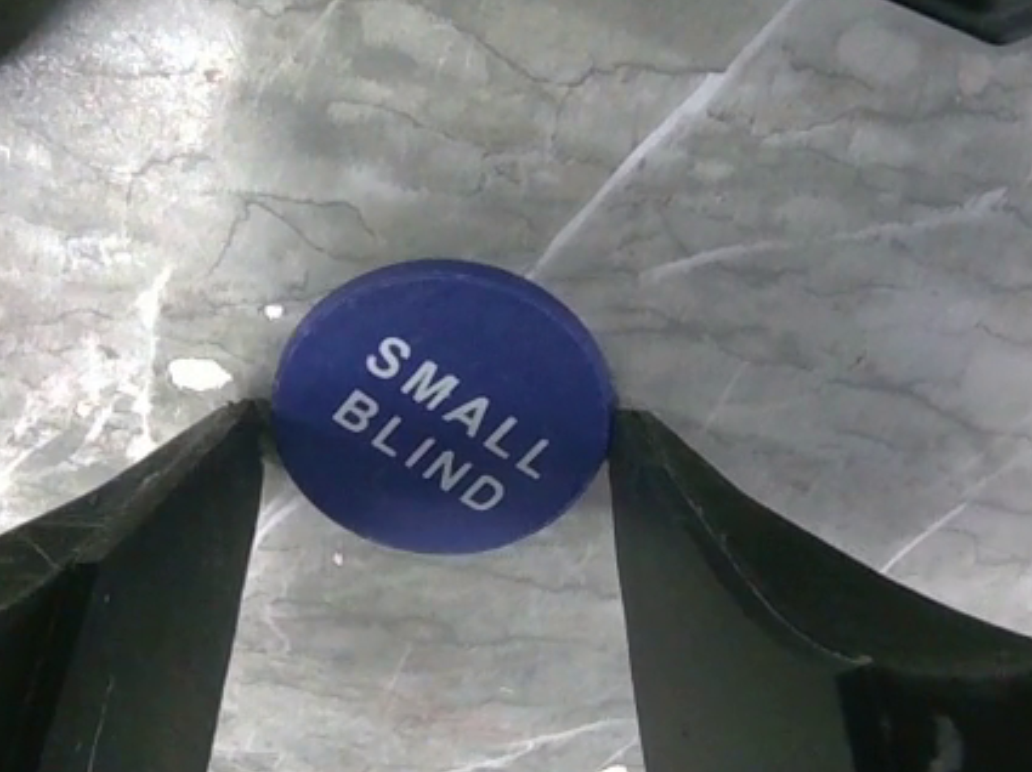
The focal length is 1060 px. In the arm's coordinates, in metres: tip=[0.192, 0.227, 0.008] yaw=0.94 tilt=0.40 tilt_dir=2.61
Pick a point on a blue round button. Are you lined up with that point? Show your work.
Blue round button: pixel (440, 389)
Where the gripper would land: (430, 425)
Error right in the image ≈ 0.002 m
Error up in the image ≈ 0.006 m
Image right, in the arm's axes = (cos(yaw), sin(yaw)) = (cos(0.94), sin(0.94)) = (0.590, 0.808)
Image up, in the arm's axes = (-sin(yaw), cos(yaw)) = (-0.808, 0.590)
Move = error right × image right + error up × image up = 0.002 × (0.590, 0.808) + 0.006 × (-0.808, 0.590) = (-0.004, 0.005) m
Target = tip + move = (0.192, 0.227) + (-0.004, 0.005) = (0.188, 0.232) m
Distance to move = √((-0.004)² + 0.005²) = 0.006 m
Lined up (within 0.02 m)? 0.006 < 0.02, so yes
